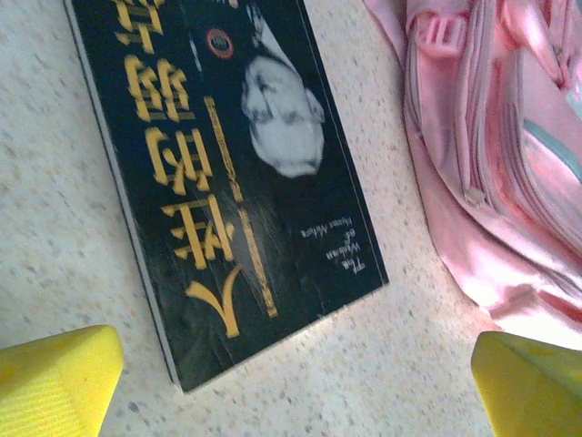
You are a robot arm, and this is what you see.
What distance is there between the spot at (x=102, y=347) and the spot at (x=196, y=17) (meters)? A rough figure will do. Just the number. 0.18
How far away from the viewer does the student bag @ (x=509, y=137) sit (meters)? A rough figure will do. Just the number. 0.26
From this vantage point, how far off is the black book @ (x=227, y=182) (meters)? A rough figure will do. Just the number. 0.18
Compared with the spot at (x=566, y=190), is the spot at (x=196, y=17) closer to the camera? Write 1 for yes and 0 for no. 1
